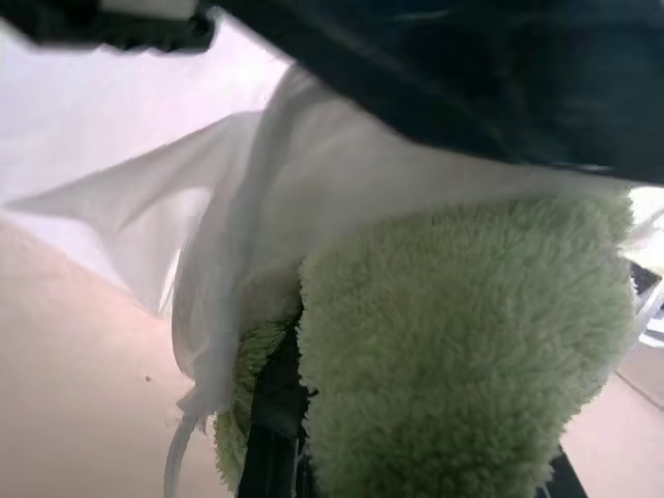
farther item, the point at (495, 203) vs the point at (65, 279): the point at (65, 279)
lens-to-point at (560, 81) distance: 6.5 cm
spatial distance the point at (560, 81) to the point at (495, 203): 2.3 cm
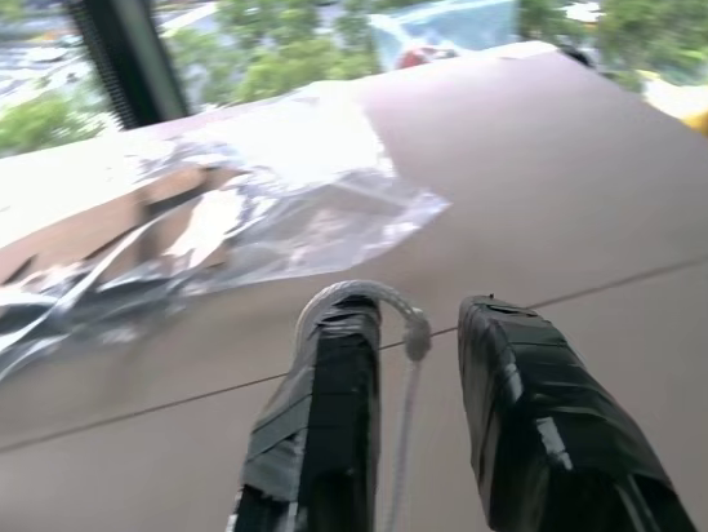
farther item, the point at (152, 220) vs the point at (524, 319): the point at (152, 220)
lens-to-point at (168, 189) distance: 36.6 cm
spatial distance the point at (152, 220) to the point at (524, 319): 30.6 cm
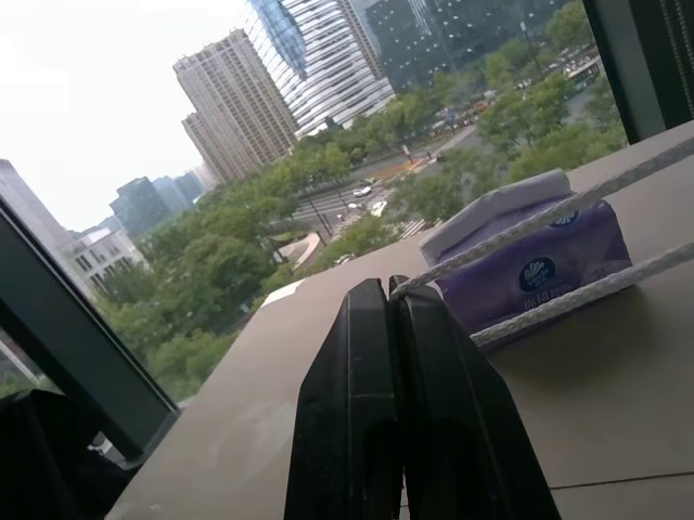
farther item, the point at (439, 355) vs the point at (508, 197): the point at (508, 197)
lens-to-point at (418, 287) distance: 8.8 cm
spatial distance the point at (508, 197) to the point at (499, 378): 24.9 cm
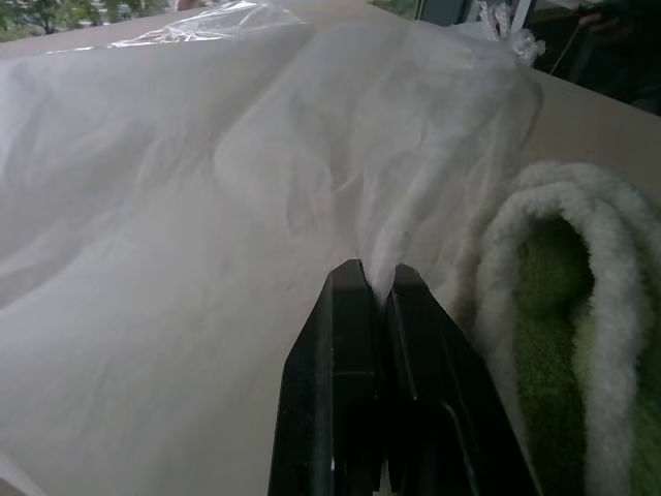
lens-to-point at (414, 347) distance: 6.4 cm
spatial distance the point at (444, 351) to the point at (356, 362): 1.4 cm
